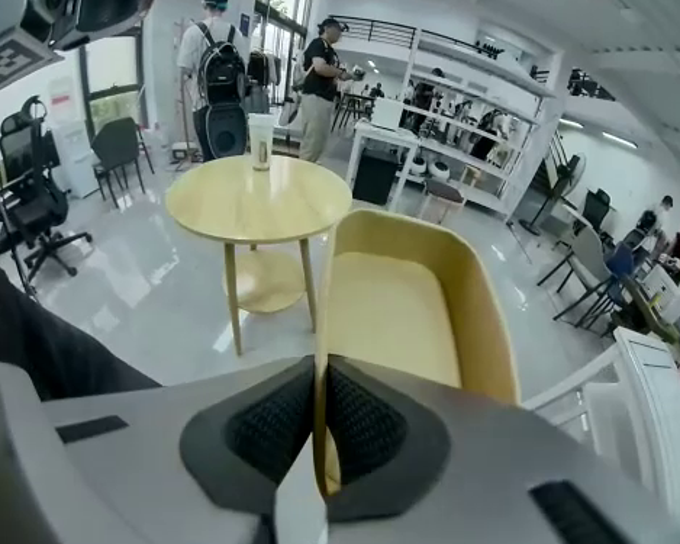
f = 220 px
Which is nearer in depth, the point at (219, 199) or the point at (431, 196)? The point at (219, 199)
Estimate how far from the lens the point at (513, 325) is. About 143 cm
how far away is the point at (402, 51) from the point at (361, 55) About 143 cm
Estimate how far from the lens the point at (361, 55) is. About 549 cm
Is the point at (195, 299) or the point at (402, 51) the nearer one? The point at (195, 299)
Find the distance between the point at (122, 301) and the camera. About 93 cm
